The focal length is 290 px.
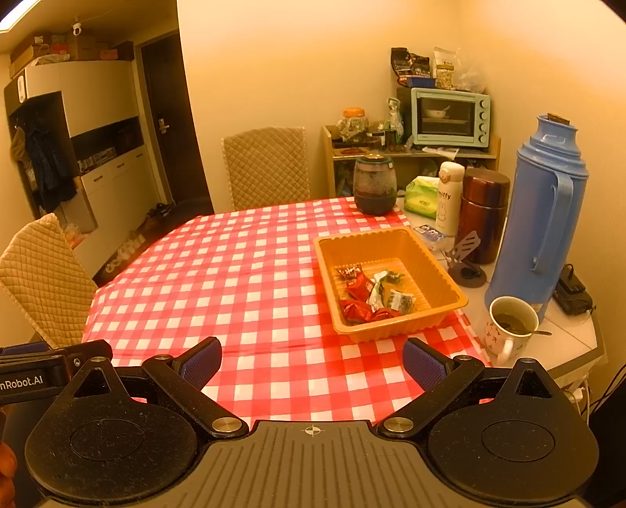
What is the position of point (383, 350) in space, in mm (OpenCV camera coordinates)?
(110, 125, 434)

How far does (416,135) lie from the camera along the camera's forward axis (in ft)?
4.125

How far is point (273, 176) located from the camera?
4.735ft

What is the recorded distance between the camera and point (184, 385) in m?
0.073

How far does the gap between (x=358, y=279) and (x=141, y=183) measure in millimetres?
3103

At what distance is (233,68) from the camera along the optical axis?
4.273ft

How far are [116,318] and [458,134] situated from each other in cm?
160.4

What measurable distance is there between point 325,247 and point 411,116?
1.027 meters

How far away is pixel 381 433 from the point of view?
55 millimetres

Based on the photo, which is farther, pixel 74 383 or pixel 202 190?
pixel 202 190

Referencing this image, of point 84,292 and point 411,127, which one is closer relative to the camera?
point 84,292

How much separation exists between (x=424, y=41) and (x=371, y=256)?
4.896ft

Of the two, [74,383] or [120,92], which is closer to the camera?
[74,383]

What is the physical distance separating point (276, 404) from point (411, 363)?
0.313 meters

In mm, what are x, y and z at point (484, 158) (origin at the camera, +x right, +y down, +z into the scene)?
(896, -583, 1250)

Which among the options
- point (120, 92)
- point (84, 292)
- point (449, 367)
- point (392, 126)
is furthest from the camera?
point (120, 92)

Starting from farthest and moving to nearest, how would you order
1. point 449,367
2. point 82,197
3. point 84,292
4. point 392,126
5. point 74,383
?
point 82,197 → point 392,126 → point 84,292 → point 449,367 → point 74,383

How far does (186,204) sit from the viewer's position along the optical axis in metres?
3.291

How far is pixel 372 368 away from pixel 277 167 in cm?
124.4

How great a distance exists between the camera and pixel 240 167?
140.3 centimetres

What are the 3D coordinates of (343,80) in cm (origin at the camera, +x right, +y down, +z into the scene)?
(17.2, -104.3, 136.1)

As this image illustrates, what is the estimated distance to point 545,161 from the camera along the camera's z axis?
0.279m

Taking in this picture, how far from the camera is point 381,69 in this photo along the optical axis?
1.318 m
